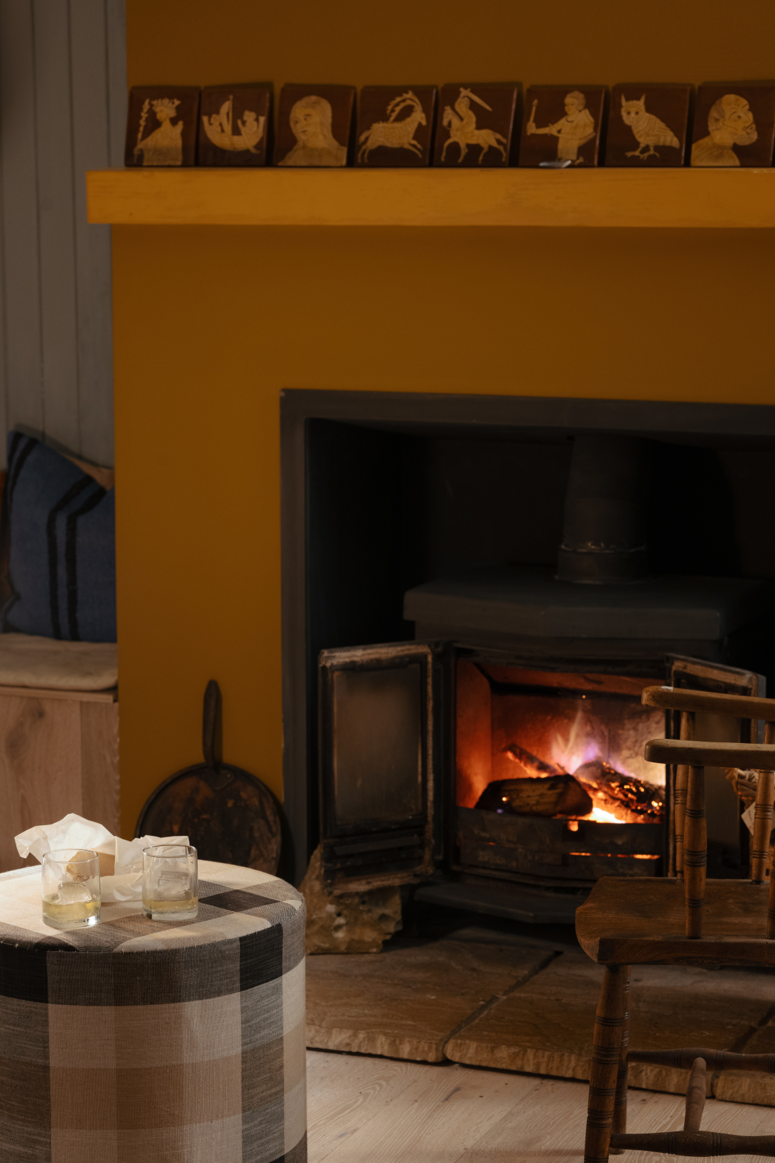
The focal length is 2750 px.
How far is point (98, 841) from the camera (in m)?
4.02
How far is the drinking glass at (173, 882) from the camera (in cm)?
371.3
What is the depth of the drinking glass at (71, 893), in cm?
365.1
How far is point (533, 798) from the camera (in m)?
6.01
